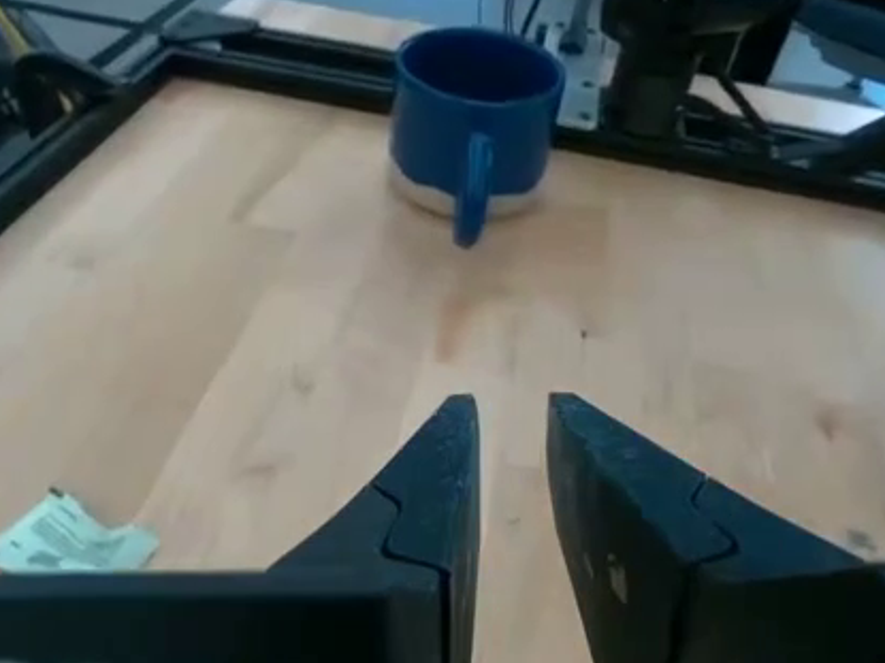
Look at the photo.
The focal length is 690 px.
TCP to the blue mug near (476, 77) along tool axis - 0.38 m
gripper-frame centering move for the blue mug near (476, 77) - 0.01 m to the right and 0.03 m up
